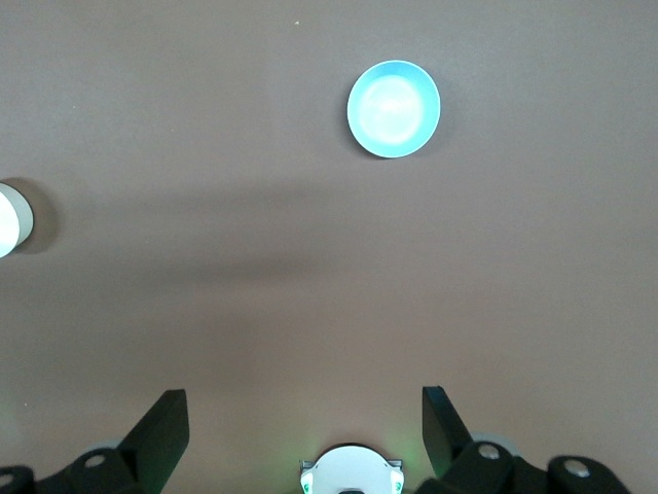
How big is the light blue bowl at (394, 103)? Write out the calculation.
Physical size ~ 12.2 cm
Edges: (393, 61), (393, 156)
Size in the image = 156 - 61 = 95 px
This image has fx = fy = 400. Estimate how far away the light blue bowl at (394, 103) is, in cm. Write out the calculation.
Distance = focal length * physical size / size in the image = 400 * 12.2 / 95 = 51.4 cm
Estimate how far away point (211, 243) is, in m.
0.612
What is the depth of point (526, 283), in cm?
61.4
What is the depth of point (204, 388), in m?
0.689
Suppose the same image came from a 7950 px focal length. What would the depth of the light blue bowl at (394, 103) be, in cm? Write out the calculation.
Distance = focal length * physical size / size in the image = 7950 * 12.2 / 95 = 1020.9 cm
